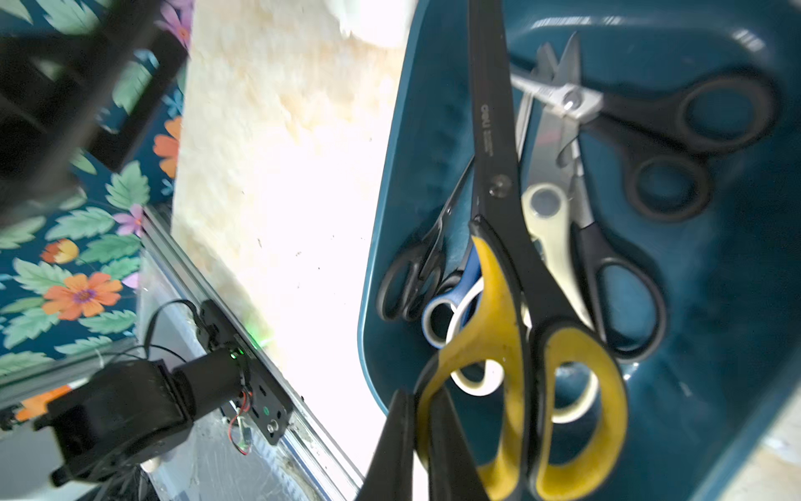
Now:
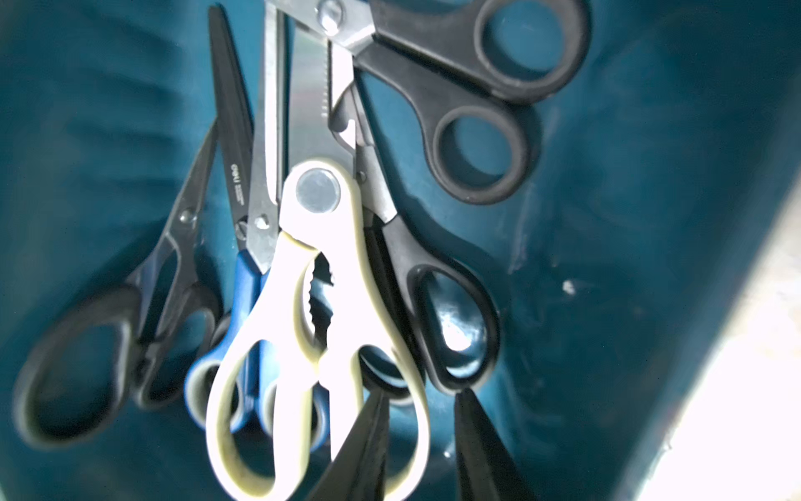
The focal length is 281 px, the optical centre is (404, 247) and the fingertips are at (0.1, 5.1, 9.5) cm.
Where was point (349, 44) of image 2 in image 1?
[580, 117]
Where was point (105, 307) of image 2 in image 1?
[416, 252]
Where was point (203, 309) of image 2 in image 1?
[438, 268]
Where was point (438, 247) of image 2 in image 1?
[623, 249]
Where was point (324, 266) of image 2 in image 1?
[537, 250]
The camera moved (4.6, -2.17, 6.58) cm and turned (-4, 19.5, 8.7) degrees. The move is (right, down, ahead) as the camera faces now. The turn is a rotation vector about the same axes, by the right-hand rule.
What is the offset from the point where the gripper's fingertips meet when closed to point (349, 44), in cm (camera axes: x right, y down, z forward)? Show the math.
Same point in image 1: (580, 117)
Lens distortion: small
Without the rotation = (580, 117) rotated by (4, -19.5, -8.7) degrees = (451, 94)
Disparity in x = 451 - 349 = 102 px
Pixels from centre = 451 - 404 = 47 px
Depth = (focal length × move right - pixels from centre × move ahead) / disparity = (281 × 4.6 - 47 × 6.58) / 102 = (1292.6 - 309.26) / 102 = 983.34 / 102 = 9.6 cm
Right of the camera ≈ -1.9 cm
Down from the camera ≈ -6.5 cm
Offset = (right, down, depth) - fingertips = (-1.9, -6.5, 9.6) - (0.1, 5.1, 9.5) = (-2.0, -11.6, 0.1) cm
Between the fingers? no
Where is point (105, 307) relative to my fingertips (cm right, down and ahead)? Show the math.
Same point in image 1: (416, 252)
Lens distortion: small
Without the rotation = (416, 252) rotated by (4, -19.5, -8.7) degrees = (317, 238)
Disparity in x = 317 - 105 = 212 px
Pixels from centre = 317 - 404 = -87 px
Depth = (focal length × move right - pixels from centre × move ahead) / disparity = (281 × 4.6 - (-87) × 6.58) / 212 = (1292.6 - (-572.46)) / 212 = 1865.06 / 212 = 8.8 cm
Right of the camera = (x - centre x) × depth / focal length = (105 - 404) × 8.8 / 281 = -9.4 cm
Down from the camera = (y - centre y) × depth / focal length = (307 - 247) × 8.8 / 281 = 1.9 cm
Offset = (right, down, depth) - fingertips = (-9.4, 1.9, 8.8) - (0.1, 5.1, 9.5) = (-9.5, -3.2, -0.7) cm
Between the fingers? no
